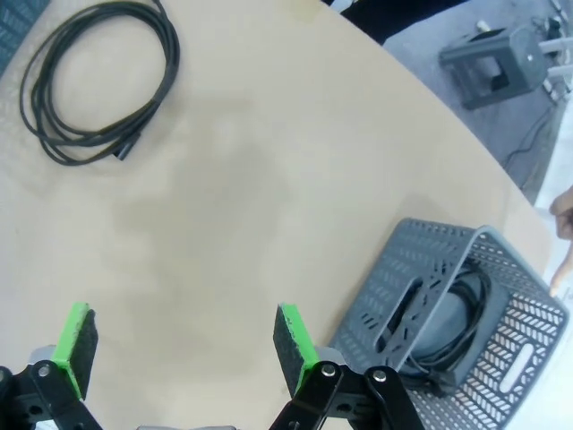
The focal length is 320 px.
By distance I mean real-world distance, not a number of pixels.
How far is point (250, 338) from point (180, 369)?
0.297 ft

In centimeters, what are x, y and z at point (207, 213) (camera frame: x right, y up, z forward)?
(-7.8, 0.8, 31.1)

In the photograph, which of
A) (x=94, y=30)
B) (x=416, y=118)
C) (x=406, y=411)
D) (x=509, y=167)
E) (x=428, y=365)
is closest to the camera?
(x=406, y=411)

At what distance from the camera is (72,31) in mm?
244

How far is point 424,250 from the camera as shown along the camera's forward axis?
0.304m

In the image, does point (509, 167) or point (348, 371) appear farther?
point (509, 167)

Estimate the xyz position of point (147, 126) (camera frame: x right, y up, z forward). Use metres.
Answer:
(-0.136, 0.092, 0.288)

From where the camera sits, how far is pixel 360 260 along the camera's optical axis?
35.5 cm

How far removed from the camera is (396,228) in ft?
1.178

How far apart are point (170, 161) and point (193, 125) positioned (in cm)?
4.1

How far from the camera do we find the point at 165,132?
0.291 m

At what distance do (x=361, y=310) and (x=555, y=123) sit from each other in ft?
6.950

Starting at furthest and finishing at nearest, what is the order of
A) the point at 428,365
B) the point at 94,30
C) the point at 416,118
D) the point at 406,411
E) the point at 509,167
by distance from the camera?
the point at 509,167 > the point at 428,365 > the point at 416,118 > the point at 94,30 > the point at 406,411

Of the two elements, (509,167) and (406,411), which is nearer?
(406,411)

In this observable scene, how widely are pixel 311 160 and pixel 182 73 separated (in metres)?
0.158

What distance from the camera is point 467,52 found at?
44.80 inches

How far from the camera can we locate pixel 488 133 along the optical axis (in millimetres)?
1387

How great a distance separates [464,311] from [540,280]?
149 mm

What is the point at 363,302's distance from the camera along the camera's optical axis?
35.3cm

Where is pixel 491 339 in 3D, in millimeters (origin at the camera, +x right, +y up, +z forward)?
(347, -198, 446)

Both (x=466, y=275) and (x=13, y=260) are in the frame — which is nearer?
(x=13, y=260)

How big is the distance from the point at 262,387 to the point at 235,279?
0.144 m

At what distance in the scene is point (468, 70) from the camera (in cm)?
126.3
